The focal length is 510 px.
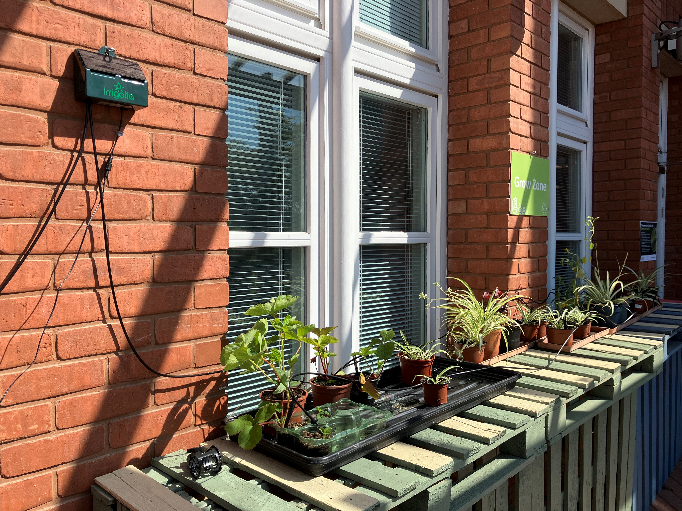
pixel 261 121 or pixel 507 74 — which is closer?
pixel 261 121

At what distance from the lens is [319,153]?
2189mm

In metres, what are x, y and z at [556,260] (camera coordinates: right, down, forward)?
(1.54, 0.04, 3.65)

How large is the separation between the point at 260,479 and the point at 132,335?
538 mm

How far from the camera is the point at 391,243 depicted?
8.30 ft

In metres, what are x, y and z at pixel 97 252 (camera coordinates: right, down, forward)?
(-0.64, -0.01, 1.34)

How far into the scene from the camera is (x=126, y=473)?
1344 millimetres

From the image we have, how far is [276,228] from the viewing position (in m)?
2.05

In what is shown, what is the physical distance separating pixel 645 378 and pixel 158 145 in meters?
2.74

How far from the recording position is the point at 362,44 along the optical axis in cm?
238

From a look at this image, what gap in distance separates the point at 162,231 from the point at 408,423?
3.12ft

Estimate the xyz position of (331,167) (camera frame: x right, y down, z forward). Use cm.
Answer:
(-4, -38, 223)

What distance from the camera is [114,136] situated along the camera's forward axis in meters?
1.36

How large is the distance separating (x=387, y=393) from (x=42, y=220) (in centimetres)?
129

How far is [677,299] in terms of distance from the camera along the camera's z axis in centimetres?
479

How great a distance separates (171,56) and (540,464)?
6.80 ft

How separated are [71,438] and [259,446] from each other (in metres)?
0.50

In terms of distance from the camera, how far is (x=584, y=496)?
2539 mm

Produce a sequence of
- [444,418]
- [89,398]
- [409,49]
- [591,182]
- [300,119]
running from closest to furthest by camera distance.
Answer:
[89,398] < [444,418] < [300,119] < [409,49] < [591,182]

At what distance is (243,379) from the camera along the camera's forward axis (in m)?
1.94

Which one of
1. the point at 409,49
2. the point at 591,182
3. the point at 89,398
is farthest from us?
the point at 591,182

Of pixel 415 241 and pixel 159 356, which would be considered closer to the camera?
pixel 159 356

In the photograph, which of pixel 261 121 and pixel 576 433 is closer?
pixel 261 121
